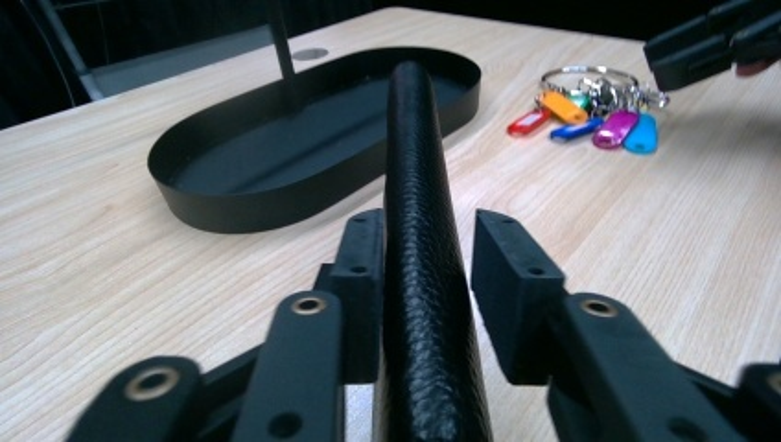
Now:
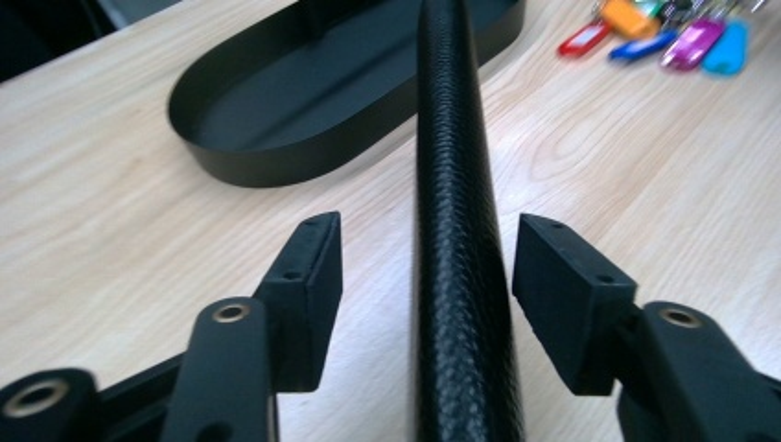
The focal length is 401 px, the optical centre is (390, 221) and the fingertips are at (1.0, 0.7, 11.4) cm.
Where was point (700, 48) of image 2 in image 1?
[623, 131]
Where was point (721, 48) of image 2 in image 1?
[638, 132]
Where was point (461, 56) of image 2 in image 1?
[425, 106]
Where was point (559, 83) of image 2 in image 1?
[509, 154]
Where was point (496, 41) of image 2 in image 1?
[456, 118]
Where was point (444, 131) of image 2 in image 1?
[410, 154]
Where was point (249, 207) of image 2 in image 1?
[220, 250]
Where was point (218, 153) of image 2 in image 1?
[197, 197]
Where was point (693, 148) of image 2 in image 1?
[624, 206]
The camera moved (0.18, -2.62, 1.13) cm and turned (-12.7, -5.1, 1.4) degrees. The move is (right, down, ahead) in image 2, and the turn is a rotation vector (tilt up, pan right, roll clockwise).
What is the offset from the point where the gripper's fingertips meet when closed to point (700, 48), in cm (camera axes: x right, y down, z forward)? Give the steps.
Match in image 1: (623, 131)
Lens distortion: small
Without the rotation = (623, 131) rotated by (12.7, 5.1, -1.4) degrees = (693, 15)
Shift in y = 15 - 48 = -33 px
Pixels from centre = 15 - 221 = -206 px
Depth = (focal length * move down - pixels from centre * move ahead) / shift = (401 * (-2.62) - (-206) * 1.13) / (-33) = (-1050.62 - (-232.78)) / (-33) = -817.84 / (-33) = 24.8 cm
Right of the camera: about 19.4 cm
Down from the camera: about -10.8 cm
Offset = (right, down, depth) - fingertips = (19.4, -10.8, 24.8) - (1.0, 0.7, 11.4) = (18.4, -11.5, 13.4) cm
Is that point where the fingertips would close? no
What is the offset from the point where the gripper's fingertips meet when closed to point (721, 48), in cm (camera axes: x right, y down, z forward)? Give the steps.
Match in image 1: (638, 132)
Lens distortion: small
Without the rotation = (638, 132) rotated by (12.7, 5.1, -1.4) degrees = (711, 15)
Shift in y = 15 - 48 = -33 px
Pixels from centre = 15 - 221 = -206 px
Depth = (focal length * move down - pixels from centre * move ahead) / shift = (401 * (-2.62) - (-206) * 1.13) / (-33) = (-1050.62 - (-232.78)) / (-33) = -817.84 / (-33) = 24.8 cm
Right of the camera: about 20.6 cm
Down from the camera: about -10.8 cm
Offset = (right, down, depth) - fingertips = (20.6, -10.8, 24.8) - (1.0, 0.7, 11.4) = (19.6, -11.5, 13.4) cm
Is that point where the fingertips would close? no
